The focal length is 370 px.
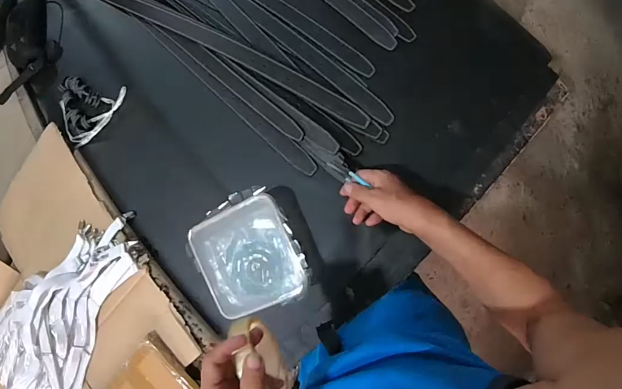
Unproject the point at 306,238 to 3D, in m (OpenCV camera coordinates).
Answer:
(-0.007, 0.072, 0.591)

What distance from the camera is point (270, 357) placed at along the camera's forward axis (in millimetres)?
403

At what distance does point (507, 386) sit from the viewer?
0.22 meters

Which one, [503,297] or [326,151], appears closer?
[503,297]

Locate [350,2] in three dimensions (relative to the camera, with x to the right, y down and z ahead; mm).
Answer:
(67, -339, 581)

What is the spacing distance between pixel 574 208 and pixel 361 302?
45.31 inches

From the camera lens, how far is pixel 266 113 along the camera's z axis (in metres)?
0.59

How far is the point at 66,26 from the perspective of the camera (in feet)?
2.35

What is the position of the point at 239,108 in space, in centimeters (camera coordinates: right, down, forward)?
(-12.2, -14.6, 60.0)

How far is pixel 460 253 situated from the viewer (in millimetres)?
426

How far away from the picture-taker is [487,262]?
403 mm

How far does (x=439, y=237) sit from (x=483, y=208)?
0.97 m

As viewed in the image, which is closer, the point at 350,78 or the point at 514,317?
the point at 514,317

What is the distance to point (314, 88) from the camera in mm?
578

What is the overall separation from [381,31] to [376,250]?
0.37 metres

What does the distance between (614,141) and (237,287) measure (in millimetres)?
1582

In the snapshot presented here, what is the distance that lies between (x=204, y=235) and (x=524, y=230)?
3.885 feet

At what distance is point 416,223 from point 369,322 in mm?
148

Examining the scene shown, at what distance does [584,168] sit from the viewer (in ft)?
3.93

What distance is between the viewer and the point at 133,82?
0.66m
